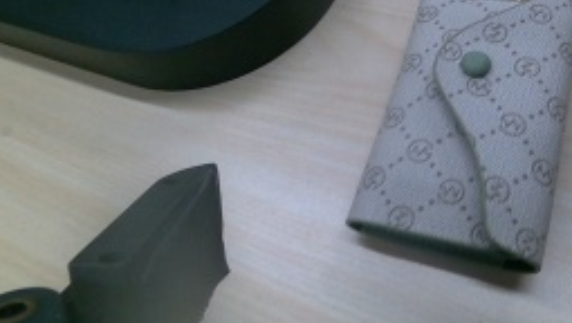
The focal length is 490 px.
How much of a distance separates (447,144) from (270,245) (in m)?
0.077

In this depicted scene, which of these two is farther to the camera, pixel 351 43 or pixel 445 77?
pixel 351 43

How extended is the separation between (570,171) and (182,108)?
0.545 feet

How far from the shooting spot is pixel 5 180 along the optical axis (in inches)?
9.70

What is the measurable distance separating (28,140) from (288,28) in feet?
0.452

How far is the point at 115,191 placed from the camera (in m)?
0.223

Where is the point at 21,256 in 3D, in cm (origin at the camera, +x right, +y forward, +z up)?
(-11.0, 22.3, -4.0)

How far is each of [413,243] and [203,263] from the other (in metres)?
0.096

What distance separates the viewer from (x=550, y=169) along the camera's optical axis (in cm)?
14.6

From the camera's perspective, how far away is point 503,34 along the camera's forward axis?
16.6cm

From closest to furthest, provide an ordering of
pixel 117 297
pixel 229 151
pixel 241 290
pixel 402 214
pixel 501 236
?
1. pixel 117 297
2. pixel 501 236
3. pixel 402 214
4. pixel 241 290
5. pixel 229 151

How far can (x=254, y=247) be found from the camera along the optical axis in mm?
190

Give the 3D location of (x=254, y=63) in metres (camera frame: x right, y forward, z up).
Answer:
(-0.013, 0.226, 0.044)

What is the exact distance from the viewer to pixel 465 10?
18.3 centimetres

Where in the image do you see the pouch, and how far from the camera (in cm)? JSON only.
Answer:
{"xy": [478, 128], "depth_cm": 15.1}

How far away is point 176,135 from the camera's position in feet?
0.743

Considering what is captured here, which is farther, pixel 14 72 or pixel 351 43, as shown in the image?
pixel 14 72

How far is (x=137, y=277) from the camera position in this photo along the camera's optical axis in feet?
0.225
